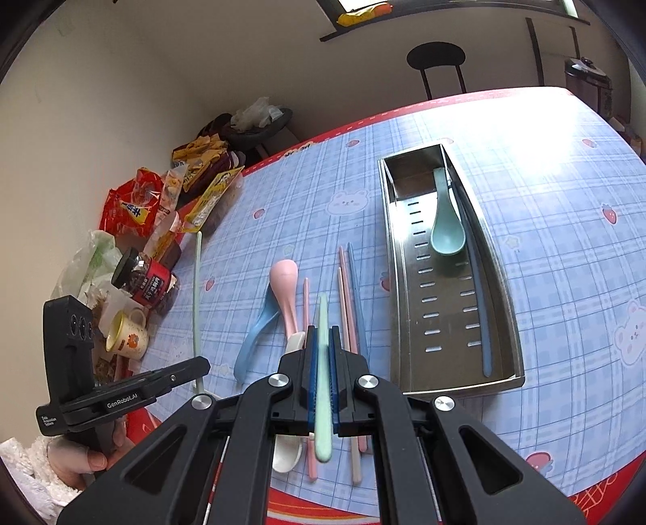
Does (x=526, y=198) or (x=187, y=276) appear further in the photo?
(x=187, y=276)

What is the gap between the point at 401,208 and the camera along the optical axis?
0.29 m

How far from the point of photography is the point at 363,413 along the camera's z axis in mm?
70

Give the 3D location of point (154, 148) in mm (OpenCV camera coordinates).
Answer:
(-757, -546, 840)

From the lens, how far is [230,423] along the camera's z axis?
64 mm

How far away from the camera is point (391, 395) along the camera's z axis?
0.07 m

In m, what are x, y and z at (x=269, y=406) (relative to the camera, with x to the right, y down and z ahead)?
(-0.016, 0.043, 0.068)

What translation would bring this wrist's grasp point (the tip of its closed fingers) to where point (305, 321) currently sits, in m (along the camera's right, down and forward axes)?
(-0.019, 0.021, 0.139)

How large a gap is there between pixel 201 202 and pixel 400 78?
1.02 metres

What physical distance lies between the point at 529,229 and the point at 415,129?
27.8 cm

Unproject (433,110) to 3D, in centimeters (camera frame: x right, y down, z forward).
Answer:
(21.8, -30.8, 37.6)

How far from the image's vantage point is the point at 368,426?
0.221 feet

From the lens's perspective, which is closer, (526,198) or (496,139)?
(526,198)

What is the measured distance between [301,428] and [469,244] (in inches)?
8.91

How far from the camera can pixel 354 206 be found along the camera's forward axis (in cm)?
33.5

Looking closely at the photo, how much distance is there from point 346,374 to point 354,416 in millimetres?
19

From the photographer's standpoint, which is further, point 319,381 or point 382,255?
point 382,255

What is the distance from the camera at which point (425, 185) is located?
29.0cm

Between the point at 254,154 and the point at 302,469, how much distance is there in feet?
3.80

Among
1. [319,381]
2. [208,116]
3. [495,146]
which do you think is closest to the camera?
[319,381]

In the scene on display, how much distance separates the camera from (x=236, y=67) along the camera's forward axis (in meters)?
0.88

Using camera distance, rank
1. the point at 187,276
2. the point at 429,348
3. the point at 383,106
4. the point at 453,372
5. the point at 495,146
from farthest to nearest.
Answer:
the point at 383,106 > the point at 187,276 > the point at 495,146 > the point at 429,348 > the point at 453,372

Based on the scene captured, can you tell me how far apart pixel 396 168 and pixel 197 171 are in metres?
0.85

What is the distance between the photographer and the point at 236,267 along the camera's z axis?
0.40 m

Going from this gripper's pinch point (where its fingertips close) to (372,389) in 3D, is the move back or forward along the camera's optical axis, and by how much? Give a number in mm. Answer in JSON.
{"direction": "back", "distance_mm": 54}

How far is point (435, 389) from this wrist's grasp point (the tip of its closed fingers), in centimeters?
11.9

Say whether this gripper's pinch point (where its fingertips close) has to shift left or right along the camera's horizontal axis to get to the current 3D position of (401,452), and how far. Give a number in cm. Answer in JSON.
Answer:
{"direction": "right", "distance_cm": 1.9}
